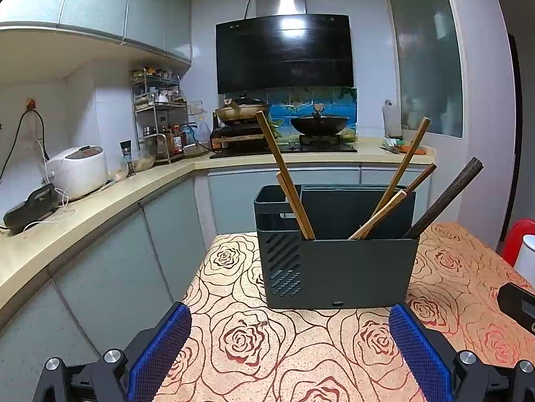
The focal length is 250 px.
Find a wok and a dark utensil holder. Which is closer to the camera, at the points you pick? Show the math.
Wok: pixel (316, 125), depth ≈ 115.4 cm
Dark utensil holder: pixel (329, 272), depth ≈ 31.6 cm
Depths: 31.6 < 115.4
Answer: dark utensil holder
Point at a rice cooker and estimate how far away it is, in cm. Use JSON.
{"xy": [89, 169], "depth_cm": 72.4}
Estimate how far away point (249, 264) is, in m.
0.468
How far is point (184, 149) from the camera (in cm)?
132.0
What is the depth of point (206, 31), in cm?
120.7
